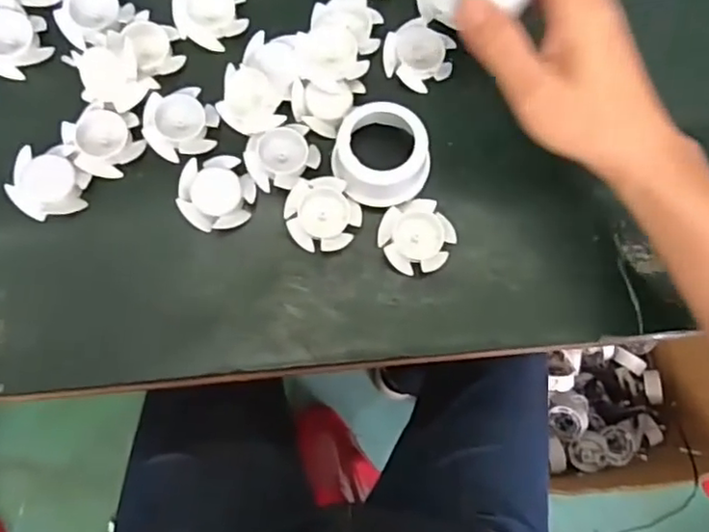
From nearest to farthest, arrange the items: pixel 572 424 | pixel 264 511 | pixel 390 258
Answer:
pixel 390 258, pixel 264 511, pixel 572 424

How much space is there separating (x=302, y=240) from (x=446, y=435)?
291 millimetres

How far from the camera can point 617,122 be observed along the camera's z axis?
0.288 meters

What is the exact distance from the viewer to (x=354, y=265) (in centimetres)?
35.1

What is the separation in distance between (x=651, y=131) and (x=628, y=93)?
2.1 cm

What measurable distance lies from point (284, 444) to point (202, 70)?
340 mm

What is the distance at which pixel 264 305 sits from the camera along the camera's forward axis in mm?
361

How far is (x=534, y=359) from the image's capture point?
1.929 ft

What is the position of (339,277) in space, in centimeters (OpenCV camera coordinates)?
(-0.8, 0.6, 35.0)

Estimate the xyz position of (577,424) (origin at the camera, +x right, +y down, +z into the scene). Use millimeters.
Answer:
(322, 229, 902)

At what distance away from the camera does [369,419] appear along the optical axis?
3.422ft

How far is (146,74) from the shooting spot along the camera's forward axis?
35.0 cm

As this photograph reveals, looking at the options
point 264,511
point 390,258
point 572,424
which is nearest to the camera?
point 390,258

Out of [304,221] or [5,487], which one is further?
[5,487]

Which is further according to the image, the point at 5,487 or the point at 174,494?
the point at 5,487

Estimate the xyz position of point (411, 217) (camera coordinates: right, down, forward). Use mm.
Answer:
(32, -27, 347)

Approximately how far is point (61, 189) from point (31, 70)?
0.257ft

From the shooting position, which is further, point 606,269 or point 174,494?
point 174,494

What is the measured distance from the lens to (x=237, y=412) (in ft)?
1.682

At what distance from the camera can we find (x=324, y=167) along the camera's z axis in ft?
1.162

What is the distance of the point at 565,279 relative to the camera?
368 mm

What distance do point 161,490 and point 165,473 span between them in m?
0.013

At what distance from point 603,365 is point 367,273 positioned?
29.01 inches
